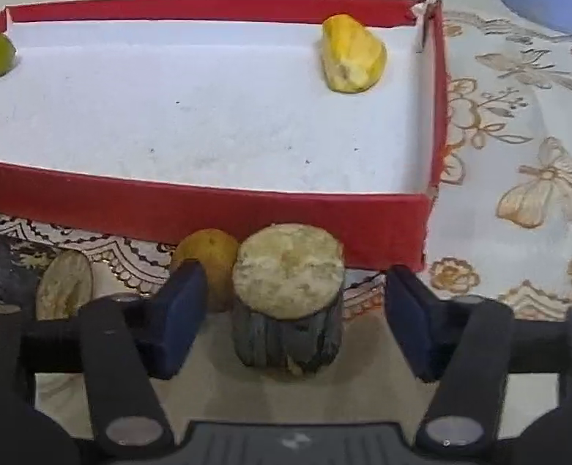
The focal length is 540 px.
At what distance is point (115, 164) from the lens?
0.832 feet

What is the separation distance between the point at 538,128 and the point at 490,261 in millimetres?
100

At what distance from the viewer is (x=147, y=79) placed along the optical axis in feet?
1.039

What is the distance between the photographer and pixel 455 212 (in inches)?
8.62

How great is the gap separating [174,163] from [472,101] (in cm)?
16.2

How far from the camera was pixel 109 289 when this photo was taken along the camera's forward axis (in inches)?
7.84

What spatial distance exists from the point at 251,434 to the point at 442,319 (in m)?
0.047

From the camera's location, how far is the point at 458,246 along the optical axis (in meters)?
0.204

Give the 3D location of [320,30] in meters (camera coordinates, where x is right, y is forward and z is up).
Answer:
(0.022, 0.327, 0.126)

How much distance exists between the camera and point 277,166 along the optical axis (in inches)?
9.70

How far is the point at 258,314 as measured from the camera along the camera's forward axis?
156 mm

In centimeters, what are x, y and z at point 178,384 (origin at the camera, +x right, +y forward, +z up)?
(-3.4, 16.8, -4.9)

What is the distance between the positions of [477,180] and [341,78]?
0.095 metres

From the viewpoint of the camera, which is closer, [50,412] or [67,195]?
[50,412]

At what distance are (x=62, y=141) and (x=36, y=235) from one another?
7.3 centimetres

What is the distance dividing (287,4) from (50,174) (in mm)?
201

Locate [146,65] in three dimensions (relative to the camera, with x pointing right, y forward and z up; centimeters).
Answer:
(-9.0, 33.0, 10.5)

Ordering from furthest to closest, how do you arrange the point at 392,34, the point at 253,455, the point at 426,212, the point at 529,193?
the point at 392,34 → the point at 529,193 → the point at 426,212 → the point at 253,455

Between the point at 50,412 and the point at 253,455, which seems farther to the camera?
the point at 50,412

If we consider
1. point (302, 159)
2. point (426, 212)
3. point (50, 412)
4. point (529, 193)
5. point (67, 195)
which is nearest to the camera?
point (50, 412)

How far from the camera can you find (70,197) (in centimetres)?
20.1

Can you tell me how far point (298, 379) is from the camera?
0.550 feet

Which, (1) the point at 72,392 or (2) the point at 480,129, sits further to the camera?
(2) the point at 480,129
